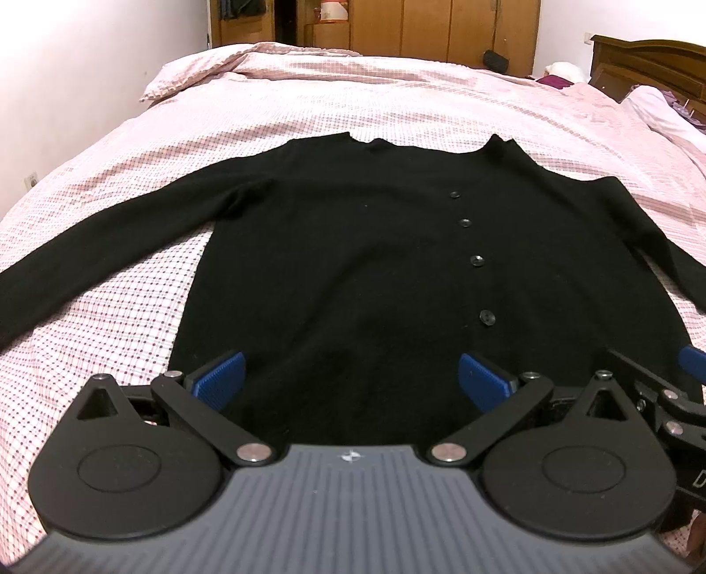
The surface at (140, 166) lies at roughly 15.3 inches from the camera.
The distance from the camera to the surface at (185, 23) is 79.4 inches.
By my estimate, the surface at (505, 130) is 20.9 inches from the camera.
Looking through the camera, the surface at (503, 50) is about 88.4 inches away.
In the comparison between the surface at (519, 283) and the surface at (434, 170), the closer to the camera is the surface at (519, 283).
Measured from the camera, the surface at (175, 110) is 25.5 inches away.
Taking depth into account, the surface at (519, 283) and the surface at (434, 170) are 7.9 inches apart.
